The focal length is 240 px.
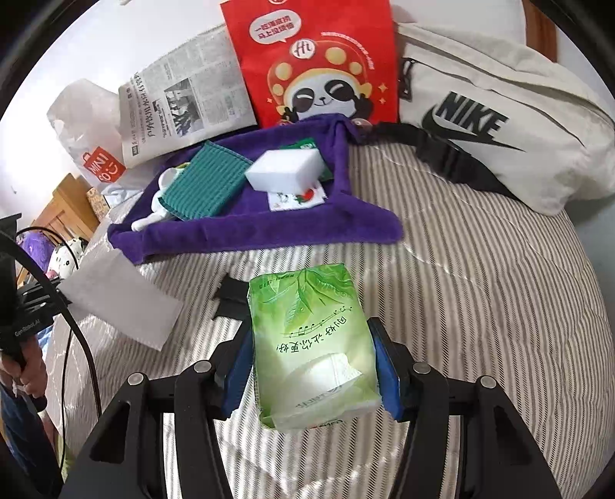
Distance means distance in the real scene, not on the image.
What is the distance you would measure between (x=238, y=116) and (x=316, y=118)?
0.430ft

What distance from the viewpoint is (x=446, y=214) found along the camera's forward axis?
0.21 m

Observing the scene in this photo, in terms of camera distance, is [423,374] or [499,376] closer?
[423,374]

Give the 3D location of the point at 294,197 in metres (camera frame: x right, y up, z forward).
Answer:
(-0.020, 0.068, 0.250)

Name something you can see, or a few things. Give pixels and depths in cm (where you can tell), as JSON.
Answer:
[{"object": "green tissue pack", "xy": [311, 345], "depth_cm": 9.5}, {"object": "beige Nike bag", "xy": [499, 123]}]

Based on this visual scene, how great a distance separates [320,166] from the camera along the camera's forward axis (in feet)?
0.82

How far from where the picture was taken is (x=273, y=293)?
0.372 ft

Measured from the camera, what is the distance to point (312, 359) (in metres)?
0.09

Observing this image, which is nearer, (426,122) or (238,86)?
(426,122)

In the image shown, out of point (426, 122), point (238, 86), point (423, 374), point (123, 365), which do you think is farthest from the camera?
point (238, 86)

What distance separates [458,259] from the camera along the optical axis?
0.18 metres

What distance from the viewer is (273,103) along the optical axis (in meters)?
0.30

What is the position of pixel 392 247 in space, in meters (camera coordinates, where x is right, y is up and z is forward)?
(0.072, 0.013, 0.204)

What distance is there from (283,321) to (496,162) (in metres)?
0.28

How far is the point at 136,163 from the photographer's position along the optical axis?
1.049 feet

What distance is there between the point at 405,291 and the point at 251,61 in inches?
14.46

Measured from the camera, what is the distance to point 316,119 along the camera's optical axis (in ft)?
1.02

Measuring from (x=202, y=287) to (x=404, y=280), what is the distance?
18.9 centimetres
